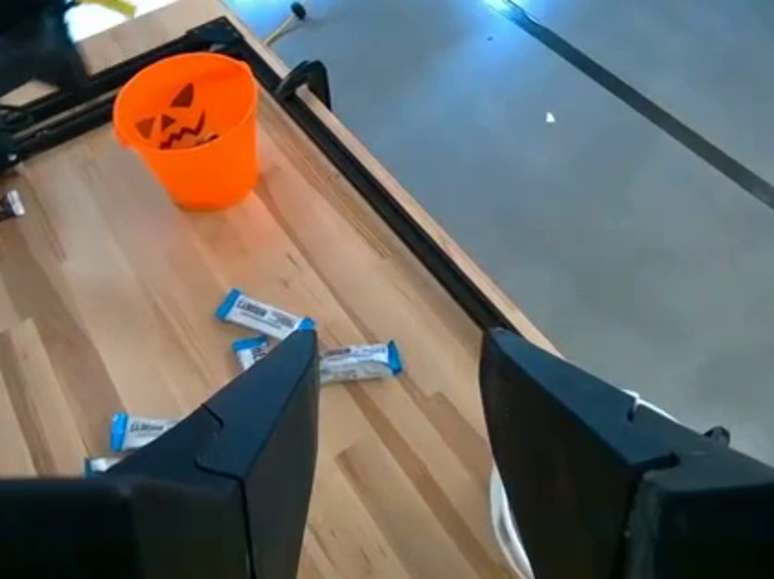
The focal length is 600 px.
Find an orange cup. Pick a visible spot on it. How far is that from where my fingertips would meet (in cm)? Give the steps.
Where the fingertips would meet: pixel (410, 353), depth ≈ 10.9 cm
Orange cup: pixel (186, 103), depth ≈ 68.5 cm
Forward = object depth − fingertip depth = 68.5 − 10.9 = 57.6 cm
Right of the fingertips ≈ -20.1 cm
Down from the fingertips ≈ -18.8 cm
Straight-line distance = √(forward² + right² + down²) = √(57.6² + (-20.1)² + (-18.8)²) = 63.8 cm
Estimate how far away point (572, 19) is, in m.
2.214
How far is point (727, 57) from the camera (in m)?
2.067
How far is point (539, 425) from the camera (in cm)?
8.0
